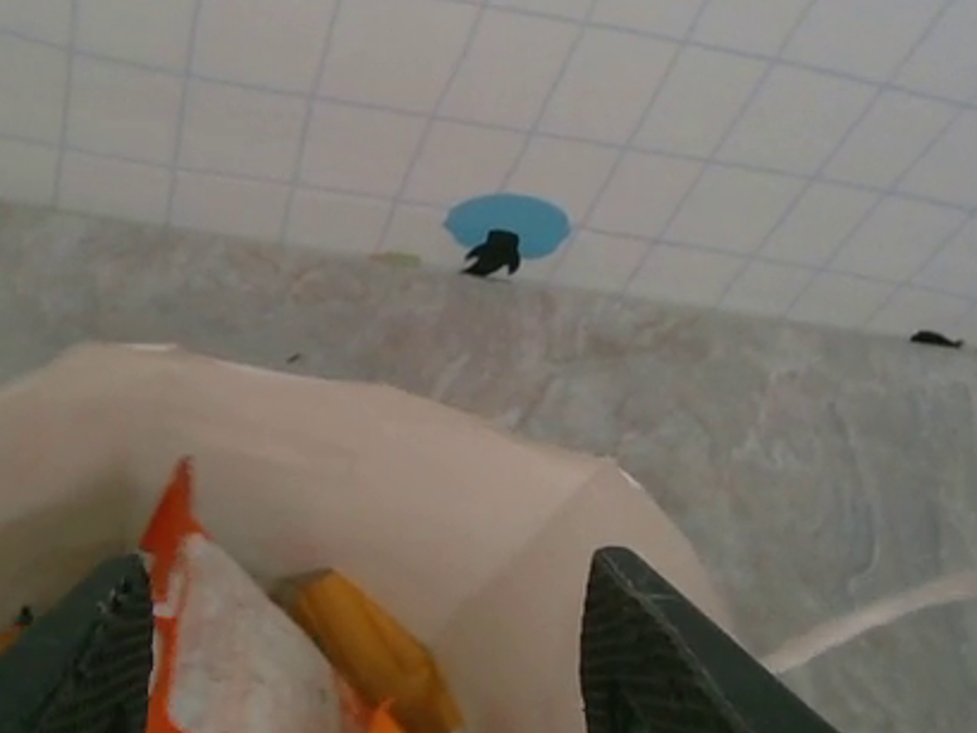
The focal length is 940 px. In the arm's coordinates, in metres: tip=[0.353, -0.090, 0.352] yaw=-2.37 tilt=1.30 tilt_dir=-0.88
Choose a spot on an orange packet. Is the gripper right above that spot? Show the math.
Orange packet: pixel (220, 679)
Spot straight below the gripper: below the picture
Offset right in the picture ≈ 0.000 m
Offset up in the picture ≈ 0.046 m
Picture right, in the arm's axes = (cos(yaw), sin(yaw)) = (cos(-2.37), sin(-2.37)) = (-0.717, -0.697)
Picture up, in the arm's axes = (-sin(yaw), cos(yaw)) = (0.697, -0.717)
Move = offset right * picture right + offset up * picture up = 0.000 * (-0.717, -0.697) + 0.046 * (0.697, -0.717) = (0.032, -0.033) m
Goal = tip + move = (0.353, -0.090) + (0.032, -0.033) = (0.385, -0.123) m
Distance to move = sqrt(0.032^2 + (-0.033)^2) = 0.046 m
Lined up (within 0.02 m)? 0.046 >= 0.02, so no
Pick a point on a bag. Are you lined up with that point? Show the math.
Bag: pixel (311, 397)
Spot straight below the gripper: below the picture
Offset right in the picture ≈ 0.012 m
Offset up in the picture ≈ 0.106 m
Picture right, in the arm's axes = (cos(yaw), sin(yaw)) = (cos(-2.37), sin(-2.37)) = (-0.717, -0.697)
Picture up, in the arm's axes = (-sin(yaw), cos(yaw)) = (0.697, -0.717)
Move = offset right * picture right + offset up * picture up = 0.012 * (-0.717, -0.697) + 0.106 * (0.697, -0.717) = (0.065, -0.084) m
Goal = tip + move = (0.353, -0.090) + (0.065, -0.084) = (0.418, -0.174) m
Distance to move = sqrt(0.065^2 + (-0.084)^2) = 0.106 m
Lined up (within 0.02 m)? 0.106 >= 0.02, so no
